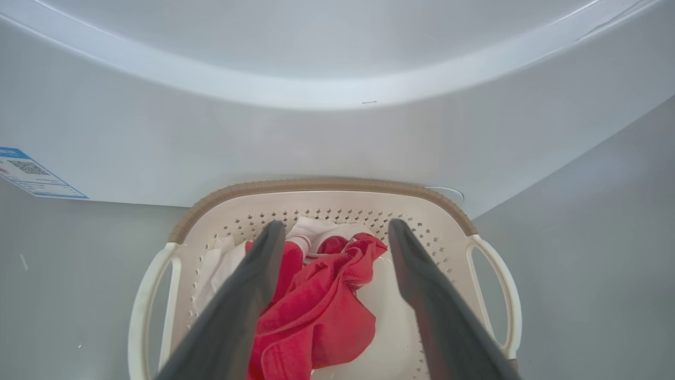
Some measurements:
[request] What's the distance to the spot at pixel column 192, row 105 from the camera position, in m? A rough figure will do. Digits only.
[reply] 0.18
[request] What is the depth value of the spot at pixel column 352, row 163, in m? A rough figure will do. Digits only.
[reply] 0.25
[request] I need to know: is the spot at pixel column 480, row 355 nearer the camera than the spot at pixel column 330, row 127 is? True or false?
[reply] True.
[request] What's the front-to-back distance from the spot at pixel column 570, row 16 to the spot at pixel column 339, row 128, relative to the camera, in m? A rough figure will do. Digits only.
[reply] 0.07
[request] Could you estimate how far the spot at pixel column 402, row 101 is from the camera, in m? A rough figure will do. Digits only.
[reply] 0.19
